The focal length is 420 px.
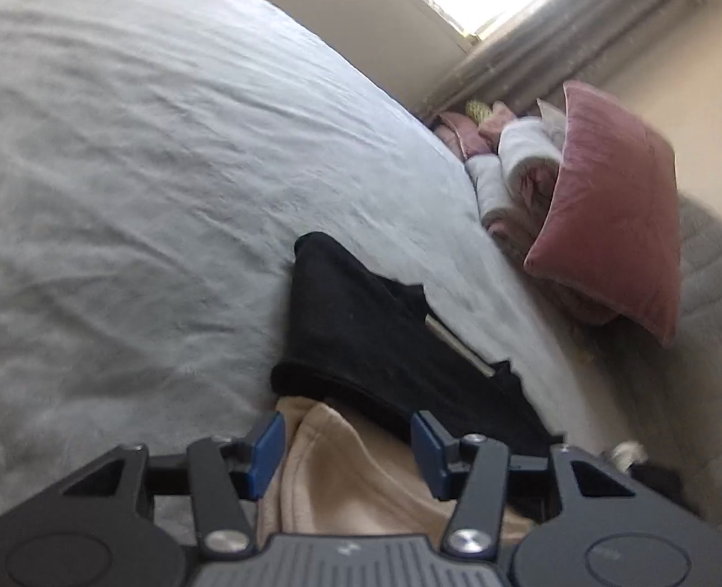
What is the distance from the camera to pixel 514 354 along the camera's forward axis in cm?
53.0

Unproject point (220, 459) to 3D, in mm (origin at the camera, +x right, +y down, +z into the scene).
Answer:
(-32, 38, 86)

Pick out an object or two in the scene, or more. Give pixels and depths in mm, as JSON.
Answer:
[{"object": "black garment", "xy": [368, 329], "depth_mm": 269}, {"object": "beige garment", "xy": [346, 482], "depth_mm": 177}, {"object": "pink cushion", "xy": [611, 209], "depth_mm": 758}, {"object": "grey bed sheet", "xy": [91, 179], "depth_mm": 193}, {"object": "grey curtain", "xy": [575, 20], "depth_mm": 1721}]

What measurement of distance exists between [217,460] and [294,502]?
0.268 ft

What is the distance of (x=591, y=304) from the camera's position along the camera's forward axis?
99.3 cm

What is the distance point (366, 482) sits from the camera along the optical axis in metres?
0.181

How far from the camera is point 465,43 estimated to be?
79.59 inches

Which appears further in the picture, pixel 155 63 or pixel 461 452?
pixel 155 63

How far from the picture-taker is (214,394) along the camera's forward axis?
177 millimetres

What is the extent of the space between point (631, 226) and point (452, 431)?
0.735m

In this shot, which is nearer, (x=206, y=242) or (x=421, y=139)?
(x=206, y=242)

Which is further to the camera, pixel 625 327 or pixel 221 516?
pixel 625 327

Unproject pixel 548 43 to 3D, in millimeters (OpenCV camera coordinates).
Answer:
(1037, -1401, 1827)

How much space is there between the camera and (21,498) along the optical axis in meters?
0.088

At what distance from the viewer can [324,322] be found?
0.759 ft

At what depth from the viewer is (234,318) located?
0.216 m

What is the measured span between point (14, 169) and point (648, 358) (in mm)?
1200

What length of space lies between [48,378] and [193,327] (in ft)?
0.262
